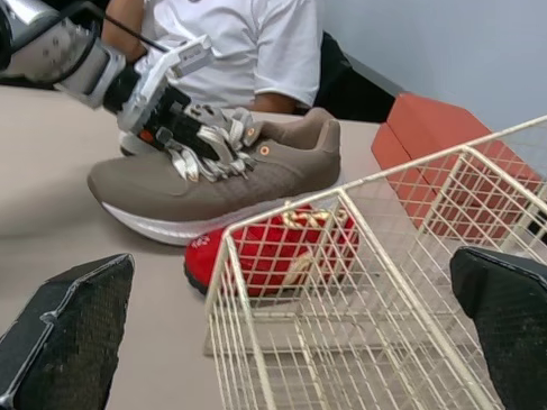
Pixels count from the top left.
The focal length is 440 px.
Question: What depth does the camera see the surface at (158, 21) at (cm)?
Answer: Looking through the camera, the surface at (158, 21) is about 92.7 cm away.

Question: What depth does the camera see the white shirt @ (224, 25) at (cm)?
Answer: Looking through the camera, the white shirt @ (224, 25) is about 88.4 cm away.

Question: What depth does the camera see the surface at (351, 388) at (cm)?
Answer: Looking through the camera, the surface at (351, 388) is about 30.2 cm away.

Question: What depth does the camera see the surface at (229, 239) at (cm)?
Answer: Looking through the camera, the surface at (229, 239) is about 24.2 cm away.

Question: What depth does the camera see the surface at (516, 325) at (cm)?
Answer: Looking through the camera, the surface at (516, 325) is about 7.7 cm away.

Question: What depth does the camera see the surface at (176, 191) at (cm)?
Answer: Looking through the camera, the surface at (176, 191) is about 36.9 cm away.

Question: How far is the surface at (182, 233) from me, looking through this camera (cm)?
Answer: The distance between the lens and the surface at (182, 233) is 37.3 cm.

